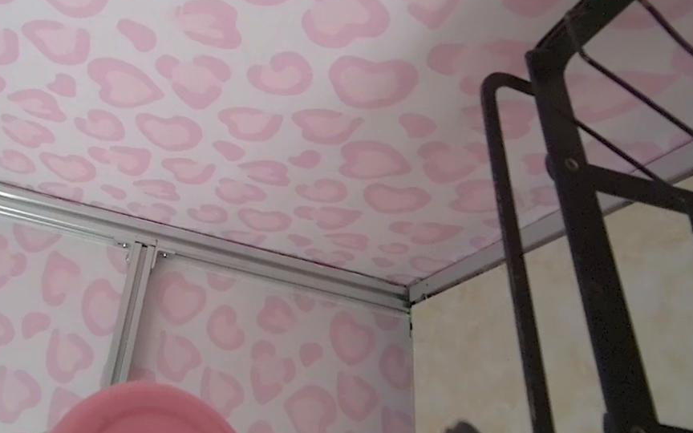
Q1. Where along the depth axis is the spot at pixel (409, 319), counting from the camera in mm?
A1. 901

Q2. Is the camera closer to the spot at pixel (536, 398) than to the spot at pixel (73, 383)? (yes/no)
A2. yes

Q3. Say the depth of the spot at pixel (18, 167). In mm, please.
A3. 625

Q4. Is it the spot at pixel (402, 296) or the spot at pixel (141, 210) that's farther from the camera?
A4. spot at pixel (402, 296)

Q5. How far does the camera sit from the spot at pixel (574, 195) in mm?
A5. 242

